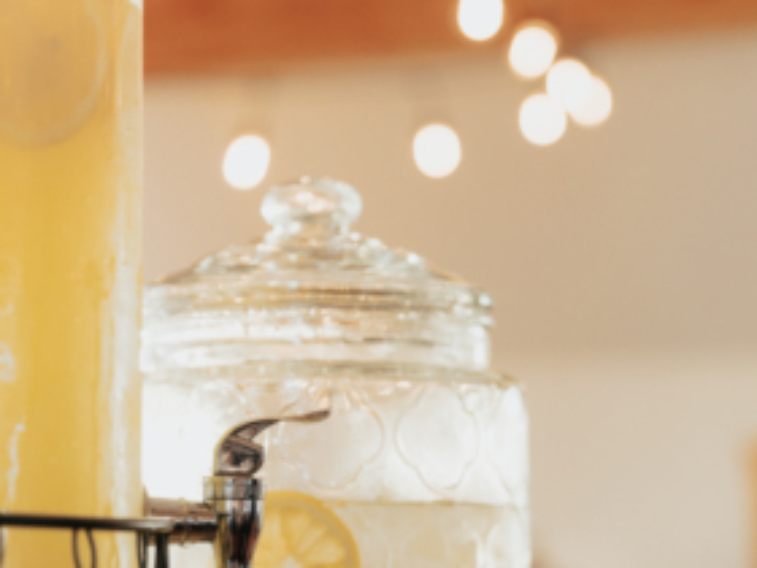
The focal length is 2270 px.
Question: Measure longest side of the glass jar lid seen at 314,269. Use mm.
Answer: 131 mm

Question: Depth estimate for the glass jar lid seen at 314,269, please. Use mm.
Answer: 888 mm

